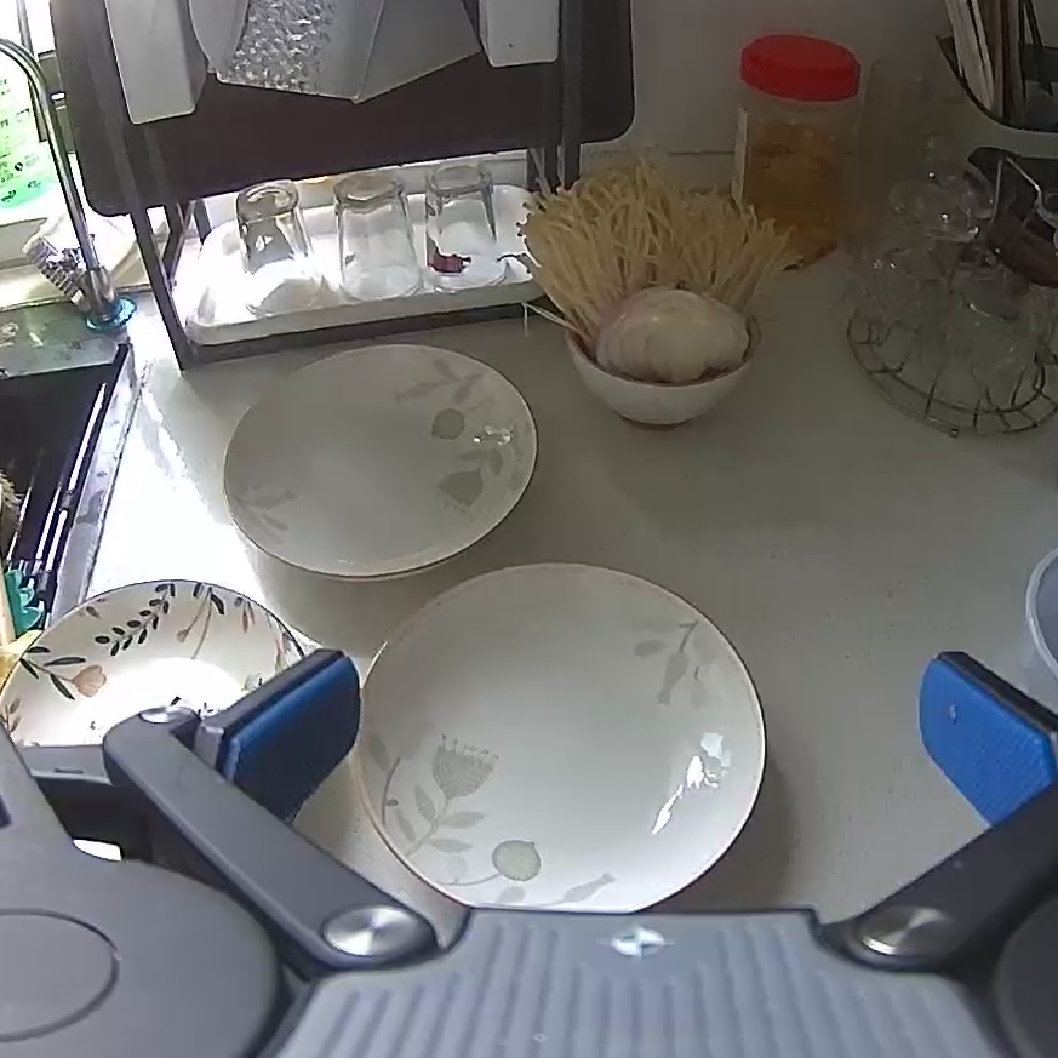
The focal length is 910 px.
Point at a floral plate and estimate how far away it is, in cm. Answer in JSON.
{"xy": [566, 733], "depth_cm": 42.3}
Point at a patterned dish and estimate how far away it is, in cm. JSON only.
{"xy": [148, 661], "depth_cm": 43.0}
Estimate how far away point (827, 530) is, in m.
0.533
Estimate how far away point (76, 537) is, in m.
0.487
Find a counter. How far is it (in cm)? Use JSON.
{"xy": [839, 539], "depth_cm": 52.9}
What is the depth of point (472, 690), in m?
0.429
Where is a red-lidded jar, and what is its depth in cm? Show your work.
Position in the image: (796, 139)
Opposite edges: (736, 143), (851, 154)
Size in the image = √((851 - 736)² + (154 - 143)²) = 116 px
Actual size ≈ 9.1 cm
Distance from the camera = focal length × actual size / size in the image = 910 × 9.1 / 116 = 71.4 cm
